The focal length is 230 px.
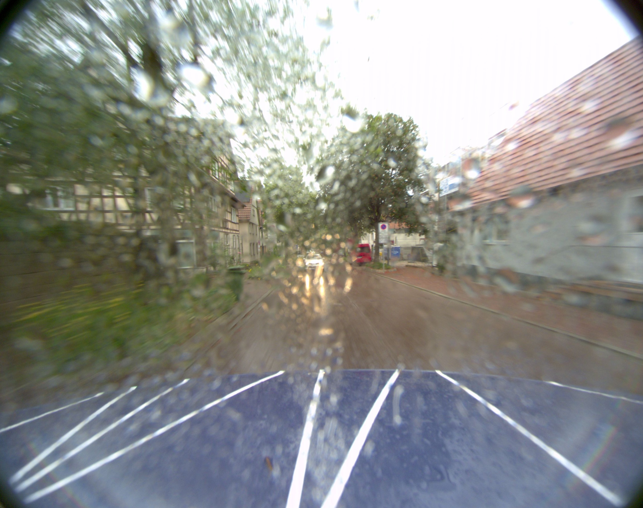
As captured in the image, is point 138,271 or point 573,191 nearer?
point 573,191

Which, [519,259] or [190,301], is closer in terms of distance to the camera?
[190,301]

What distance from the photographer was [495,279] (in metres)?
8.40

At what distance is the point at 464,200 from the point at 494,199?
268 cm

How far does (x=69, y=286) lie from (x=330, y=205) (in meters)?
15.1

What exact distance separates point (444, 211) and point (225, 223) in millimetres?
23950

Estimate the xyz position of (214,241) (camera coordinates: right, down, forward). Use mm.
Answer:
(-7147, -977, 14967)

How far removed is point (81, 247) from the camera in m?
5.29

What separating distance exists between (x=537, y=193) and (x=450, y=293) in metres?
3.98

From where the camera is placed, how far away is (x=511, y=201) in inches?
287

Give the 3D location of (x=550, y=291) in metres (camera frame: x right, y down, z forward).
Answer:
(6.38, 0.98, 6.31)

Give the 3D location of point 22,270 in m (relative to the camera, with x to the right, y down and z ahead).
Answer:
(-5.68, 0.26, 4.27)

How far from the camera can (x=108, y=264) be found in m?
5.91

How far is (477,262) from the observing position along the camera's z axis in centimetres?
939

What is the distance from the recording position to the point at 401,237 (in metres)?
36.8

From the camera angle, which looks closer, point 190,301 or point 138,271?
point 190,301

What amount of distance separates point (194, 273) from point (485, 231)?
49.4 ft

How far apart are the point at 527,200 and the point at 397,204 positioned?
8.18m

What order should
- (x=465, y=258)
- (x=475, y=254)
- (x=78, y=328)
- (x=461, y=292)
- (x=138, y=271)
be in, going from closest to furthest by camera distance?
1. (x=78, y=328)
2. (x=138, y=271)
3. (x=461, y=292)
4. (x=475, y=254)
5. (x=465, y=258)

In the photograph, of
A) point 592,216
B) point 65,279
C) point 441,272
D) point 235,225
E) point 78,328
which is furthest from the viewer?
point 235,225

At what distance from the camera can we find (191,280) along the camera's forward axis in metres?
13.2

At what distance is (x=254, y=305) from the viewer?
23.6 ft

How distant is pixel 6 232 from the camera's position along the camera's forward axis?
3652 millimetres
